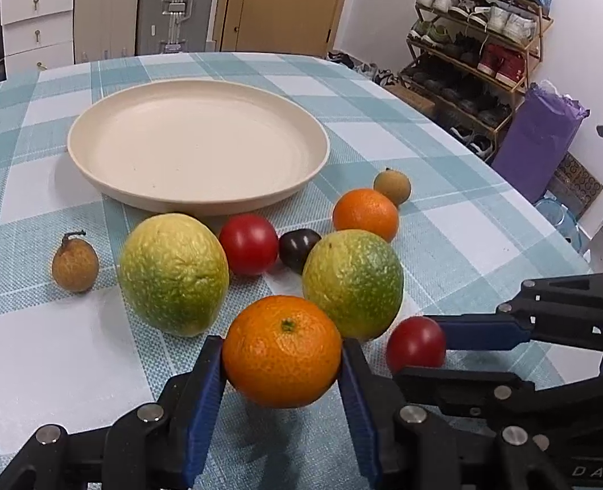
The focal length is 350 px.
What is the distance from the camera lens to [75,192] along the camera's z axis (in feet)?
0.816

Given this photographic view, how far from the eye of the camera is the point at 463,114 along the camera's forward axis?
5.982 feet

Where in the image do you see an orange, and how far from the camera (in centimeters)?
(283, 350), 10.4 centimeters

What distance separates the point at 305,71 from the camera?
60.1cm

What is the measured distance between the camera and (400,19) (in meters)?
2.145

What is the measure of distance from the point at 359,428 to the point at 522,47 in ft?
6.696

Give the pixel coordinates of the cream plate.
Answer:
(200, 196)

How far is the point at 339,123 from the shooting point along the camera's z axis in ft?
1.488

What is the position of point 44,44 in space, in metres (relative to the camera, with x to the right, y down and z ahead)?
(-1.293, -1.052, 1.207)

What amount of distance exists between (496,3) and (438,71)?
64.6 centimetres

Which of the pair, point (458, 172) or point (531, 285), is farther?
point (458, 172)

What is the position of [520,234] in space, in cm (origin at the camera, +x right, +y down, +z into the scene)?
(27.2, -1.5, 37.4)

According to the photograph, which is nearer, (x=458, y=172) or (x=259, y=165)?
(x=259, y=165)

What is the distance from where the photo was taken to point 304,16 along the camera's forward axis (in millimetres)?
2376

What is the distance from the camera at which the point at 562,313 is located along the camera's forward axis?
0.143 metres

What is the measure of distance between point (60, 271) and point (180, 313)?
85 millimetres

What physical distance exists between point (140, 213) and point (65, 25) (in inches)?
70.58

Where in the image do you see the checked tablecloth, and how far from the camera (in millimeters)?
[7,355], 141 millimeters

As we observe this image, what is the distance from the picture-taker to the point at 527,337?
15.6 centimetres

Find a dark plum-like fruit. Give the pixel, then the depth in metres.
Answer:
(295,251), 0.229 metres

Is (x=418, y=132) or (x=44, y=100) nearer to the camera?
(x=44, y=100)
